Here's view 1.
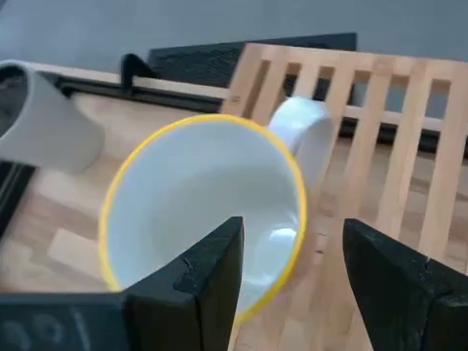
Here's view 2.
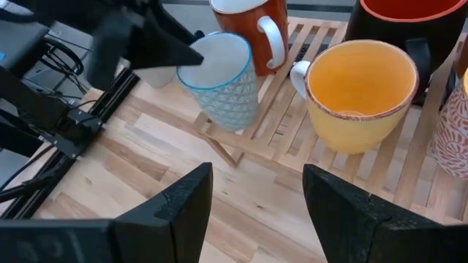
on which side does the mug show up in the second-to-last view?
left
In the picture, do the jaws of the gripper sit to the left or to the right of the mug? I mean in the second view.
left
